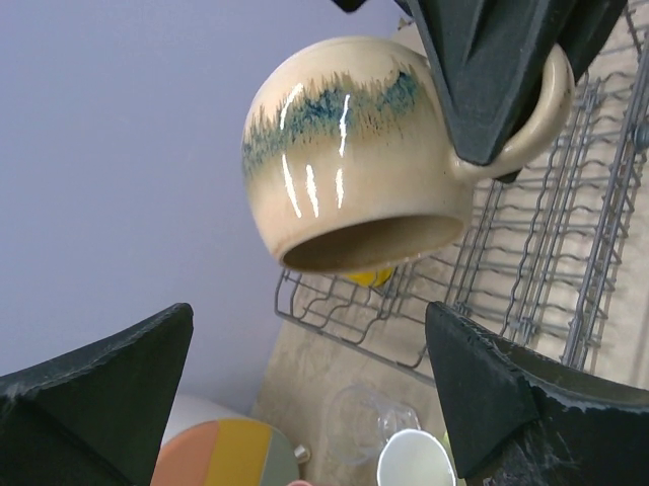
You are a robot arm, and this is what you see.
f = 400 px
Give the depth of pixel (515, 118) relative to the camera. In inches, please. 4.8
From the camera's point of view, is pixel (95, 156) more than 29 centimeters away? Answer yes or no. yes
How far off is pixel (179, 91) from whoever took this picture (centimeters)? 61.4
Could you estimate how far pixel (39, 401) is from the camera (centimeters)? 6.9
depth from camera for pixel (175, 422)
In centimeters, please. 48.8
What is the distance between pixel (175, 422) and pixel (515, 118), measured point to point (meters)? 0.514
